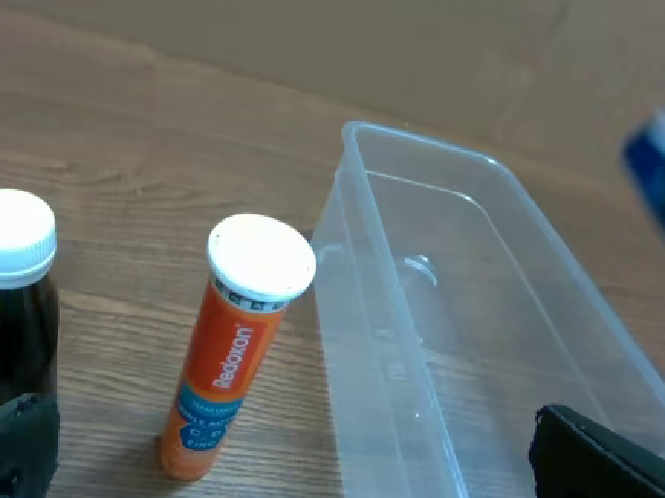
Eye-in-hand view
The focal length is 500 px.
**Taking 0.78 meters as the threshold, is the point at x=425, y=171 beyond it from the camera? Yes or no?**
no

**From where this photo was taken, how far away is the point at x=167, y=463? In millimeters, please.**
approx. 218 millimeters

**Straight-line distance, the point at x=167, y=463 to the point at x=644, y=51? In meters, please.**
approx. 0.700 meters

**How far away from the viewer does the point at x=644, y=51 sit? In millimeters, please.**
approx. 630 millimeters

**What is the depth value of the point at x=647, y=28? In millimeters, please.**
approx. 612 millimeters

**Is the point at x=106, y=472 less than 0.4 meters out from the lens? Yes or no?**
yes

